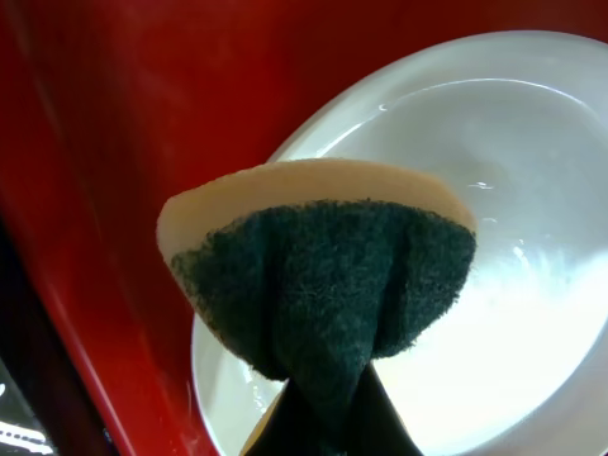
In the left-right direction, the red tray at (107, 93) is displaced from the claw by 60 millimeters left.
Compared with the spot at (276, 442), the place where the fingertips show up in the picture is higher.
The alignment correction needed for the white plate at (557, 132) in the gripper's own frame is 76 millimeters right and 40 millimeters up.
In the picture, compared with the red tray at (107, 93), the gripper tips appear lower.
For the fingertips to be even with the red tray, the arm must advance 42 millimeters.
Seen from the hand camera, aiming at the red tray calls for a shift up.
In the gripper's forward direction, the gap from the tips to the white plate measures 70 millimeters.
